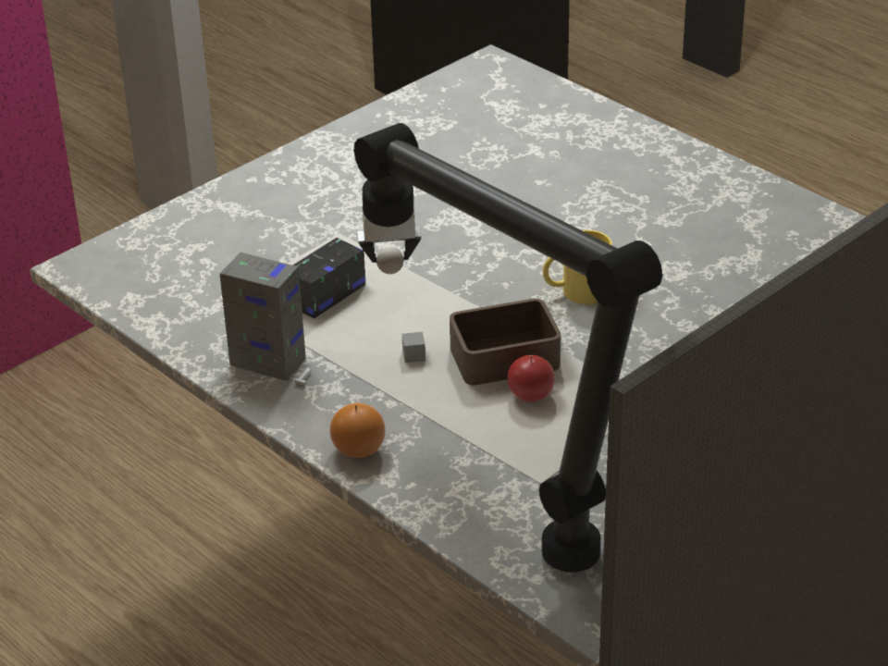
What distance is the ball @ (x=389, y=260) from the camera at? A rough figure will do.
approx. 2.7 m
Based on this photo, what's the distance between the cube @ (x=413, y=347) and the ball @ (x=389, y=260)? A rough figure will do.
approx. 0.3 m
Camera-to-box @ (x=263, y=315) range? A rough figure will do.
approx. 2.8 m
Report the depth value at the spot at (x=568, y=506). A rough figure will do.
approx. 2.5 m
How far away from the viewer does the cube @ (x=413, y=347) sit? A rough figure will do.
approx. 2.9 m
